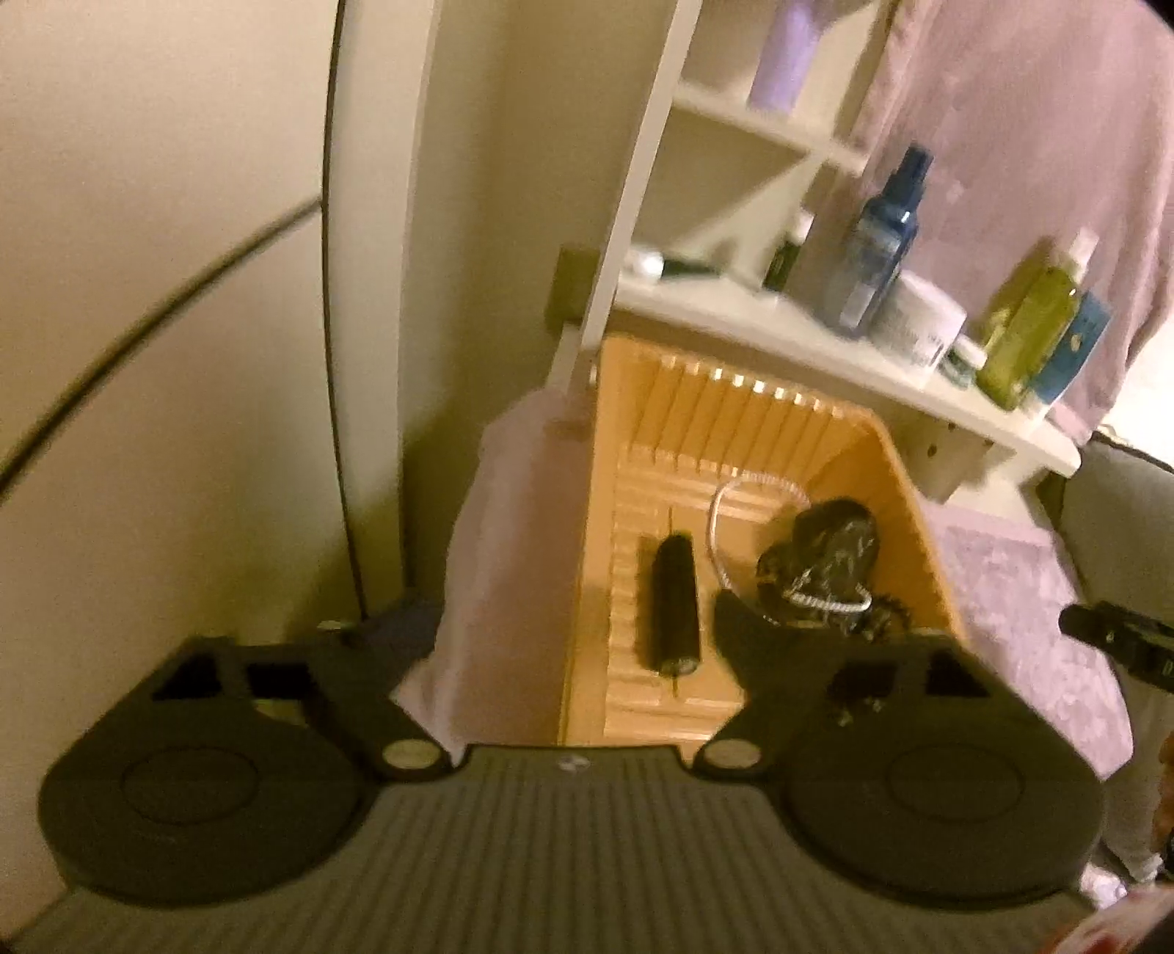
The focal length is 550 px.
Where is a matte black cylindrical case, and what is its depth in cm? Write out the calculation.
Pixel: (672, 597)
Edges: (650, 607), (698, 607)
Span in pixels = 698 - 650 = 48 px
Physical span ~ 2.5 cm
Depth = focal length * physical span / span in pixels = 550 * 2.5 / 48 = 28.6 cm
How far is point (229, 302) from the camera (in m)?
0.261
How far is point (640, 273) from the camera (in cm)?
32.7
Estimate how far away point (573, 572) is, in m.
0.289
